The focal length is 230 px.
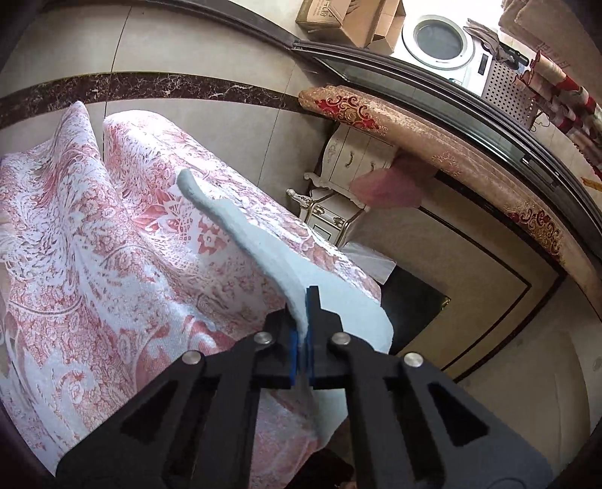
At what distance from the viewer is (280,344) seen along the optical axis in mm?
81

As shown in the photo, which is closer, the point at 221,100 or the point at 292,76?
the point at 221,100

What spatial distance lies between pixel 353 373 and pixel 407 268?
6.432 feet

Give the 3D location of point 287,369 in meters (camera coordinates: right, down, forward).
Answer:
(-0.006, 0.047, 0.070)

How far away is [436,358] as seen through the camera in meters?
1.91

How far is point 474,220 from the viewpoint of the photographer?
1.40 meters

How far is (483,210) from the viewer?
1.34 meters

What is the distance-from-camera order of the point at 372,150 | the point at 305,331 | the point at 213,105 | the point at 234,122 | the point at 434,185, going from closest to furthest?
the point at 305,331
the point at 213,105
the point at 234,122
the point at 372,150
the point at 434,185

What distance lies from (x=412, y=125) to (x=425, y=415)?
3.256ft

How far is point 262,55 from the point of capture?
0.67 m

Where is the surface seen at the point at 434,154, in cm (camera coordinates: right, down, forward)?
(52.5, -32.3, 79.0)

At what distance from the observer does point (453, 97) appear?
534mm

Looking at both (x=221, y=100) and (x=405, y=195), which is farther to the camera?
(x=405, y=195)

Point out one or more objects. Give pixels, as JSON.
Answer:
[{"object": "bench", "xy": [94, 226]}, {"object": "pale blue-green shirt", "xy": [263, 245]}]

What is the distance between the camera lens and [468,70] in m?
0.76

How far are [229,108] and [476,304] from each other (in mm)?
2248

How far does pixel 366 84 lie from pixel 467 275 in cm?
161.6

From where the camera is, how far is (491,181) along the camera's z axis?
69.6 centimetres
